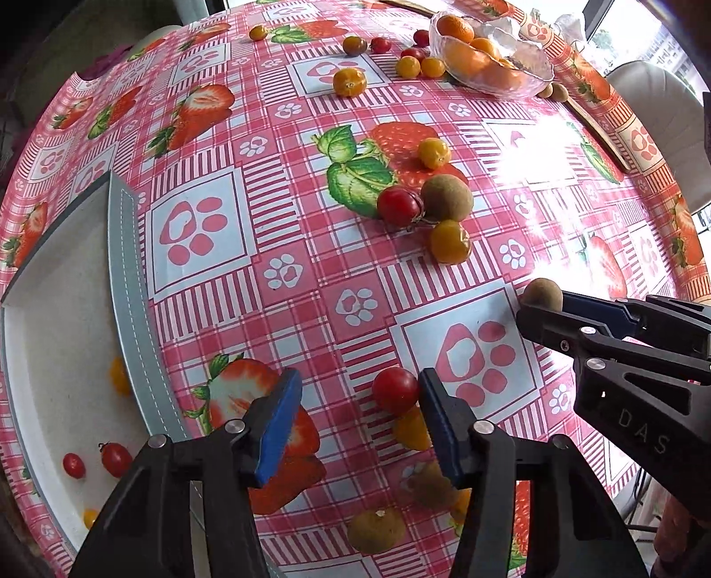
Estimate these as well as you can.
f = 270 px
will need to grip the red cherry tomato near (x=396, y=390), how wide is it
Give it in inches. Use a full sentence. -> The estimated width of the red cherry tomato near (x=396, y=390) is 0.8 in.
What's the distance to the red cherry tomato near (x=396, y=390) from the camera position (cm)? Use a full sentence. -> The distance between the lens and the red cherry tomato near (x=396, y=390) is 10.9 cm.
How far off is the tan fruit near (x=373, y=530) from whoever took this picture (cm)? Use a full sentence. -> The tan fruit near (x=373, y=530) lies at roughly 9.1 cm from the camera.
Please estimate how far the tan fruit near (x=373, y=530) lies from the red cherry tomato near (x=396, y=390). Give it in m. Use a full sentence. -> In the real scene, the tan fruit near (x=373, y=530) and the red cherry tomato near (x=396, y=390) are separated by 0.068 m, point to point.
